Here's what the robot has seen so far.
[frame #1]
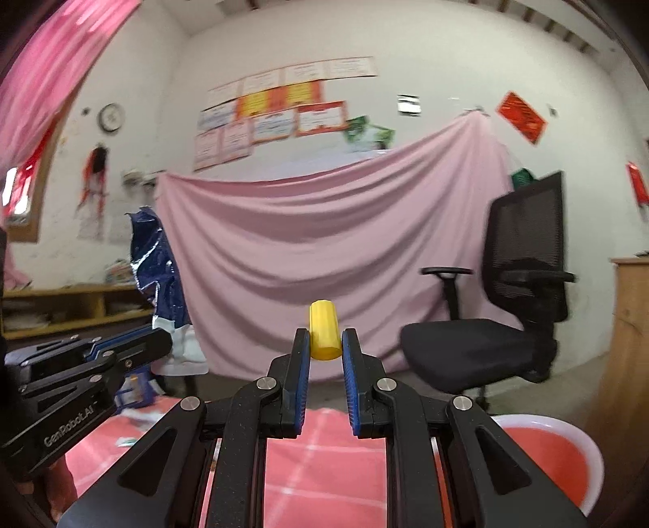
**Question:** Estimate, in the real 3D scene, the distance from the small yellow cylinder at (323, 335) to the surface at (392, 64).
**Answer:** 1.638 m.

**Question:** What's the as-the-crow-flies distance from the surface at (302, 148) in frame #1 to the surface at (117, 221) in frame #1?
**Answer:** 1.156 m.

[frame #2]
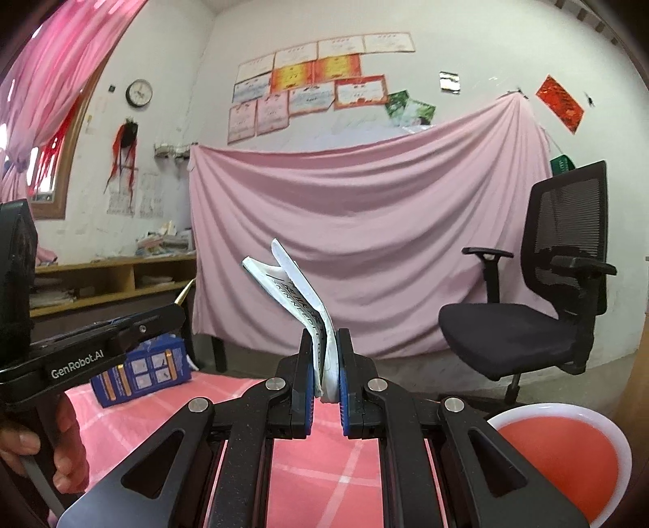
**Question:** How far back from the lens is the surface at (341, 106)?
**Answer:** 1.052 m.

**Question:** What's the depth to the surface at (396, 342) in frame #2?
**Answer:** 0.985 m.

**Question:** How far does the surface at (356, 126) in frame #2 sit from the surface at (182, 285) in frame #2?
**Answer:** 1.149 m.

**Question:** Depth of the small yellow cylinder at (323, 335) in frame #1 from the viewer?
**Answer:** 0.117 m.

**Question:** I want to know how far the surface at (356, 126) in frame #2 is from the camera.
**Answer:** 1.043 m.

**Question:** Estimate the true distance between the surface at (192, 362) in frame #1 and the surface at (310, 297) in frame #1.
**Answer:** 0.932 m.

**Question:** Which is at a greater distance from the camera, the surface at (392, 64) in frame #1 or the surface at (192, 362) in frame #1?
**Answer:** The surface at (392, 64) in frame #1.

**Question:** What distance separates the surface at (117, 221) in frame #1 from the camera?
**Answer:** 1.078 m.

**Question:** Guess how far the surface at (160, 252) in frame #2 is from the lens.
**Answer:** 1.018 m.

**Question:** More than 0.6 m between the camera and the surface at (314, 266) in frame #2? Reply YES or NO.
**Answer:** YES.

